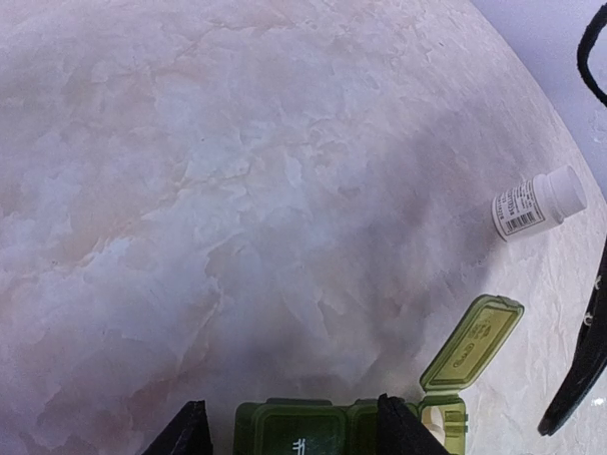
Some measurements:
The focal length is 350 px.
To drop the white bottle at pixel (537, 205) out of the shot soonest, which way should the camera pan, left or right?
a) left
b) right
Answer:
a
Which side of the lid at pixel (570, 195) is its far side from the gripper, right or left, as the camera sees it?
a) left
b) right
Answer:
b
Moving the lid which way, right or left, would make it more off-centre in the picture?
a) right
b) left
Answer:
a
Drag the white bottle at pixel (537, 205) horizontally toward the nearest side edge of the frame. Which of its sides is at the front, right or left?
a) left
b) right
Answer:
b
